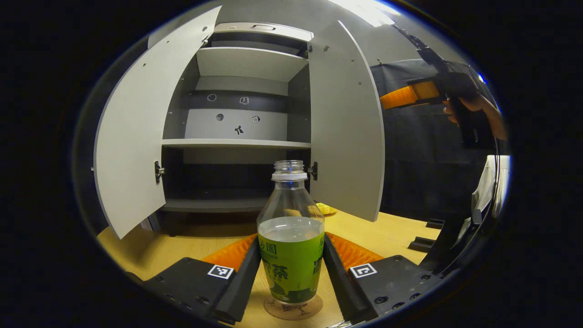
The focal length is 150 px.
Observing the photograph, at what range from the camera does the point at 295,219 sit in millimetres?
105

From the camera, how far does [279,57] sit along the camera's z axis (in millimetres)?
470

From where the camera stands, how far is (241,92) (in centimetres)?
61.8

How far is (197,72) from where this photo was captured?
459 mm

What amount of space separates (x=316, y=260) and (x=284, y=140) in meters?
0.675

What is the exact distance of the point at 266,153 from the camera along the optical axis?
0.664 m

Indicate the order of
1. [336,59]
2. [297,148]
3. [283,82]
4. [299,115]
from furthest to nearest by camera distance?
[283,82]
[299,115]
[297,148]
[336,59]

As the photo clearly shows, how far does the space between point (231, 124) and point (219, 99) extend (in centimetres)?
16.3

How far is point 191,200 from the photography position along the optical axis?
0.376 m

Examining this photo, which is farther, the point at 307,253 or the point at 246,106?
the point at 246,106

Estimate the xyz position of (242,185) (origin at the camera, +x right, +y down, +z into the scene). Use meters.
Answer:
(-0.225, 0.101, 0.636)

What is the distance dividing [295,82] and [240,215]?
76.6 cm

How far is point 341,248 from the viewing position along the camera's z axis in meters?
0.100

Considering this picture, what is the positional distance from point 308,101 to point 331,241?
530 millimetres

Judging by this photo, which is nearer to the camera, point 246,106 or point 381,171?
point 381,171

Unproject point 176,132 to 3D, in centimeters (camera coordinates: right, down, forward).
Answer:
(-43.1, -14.2, 40.8)

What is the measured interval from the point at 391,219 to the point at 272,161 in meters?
0.627

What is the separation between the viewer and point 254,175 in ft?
2.146

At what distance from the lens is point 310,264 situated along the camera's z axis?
0.317 ft

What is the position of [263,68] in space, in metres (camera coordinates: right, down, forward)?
(-0.138, -0.540, 0.556)

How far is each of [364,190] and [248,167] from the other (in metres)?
0.505

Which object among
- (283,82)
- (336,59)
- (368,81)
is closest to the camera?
(368,81)

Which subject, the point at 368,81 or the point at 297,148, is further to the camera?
the point at 297,148
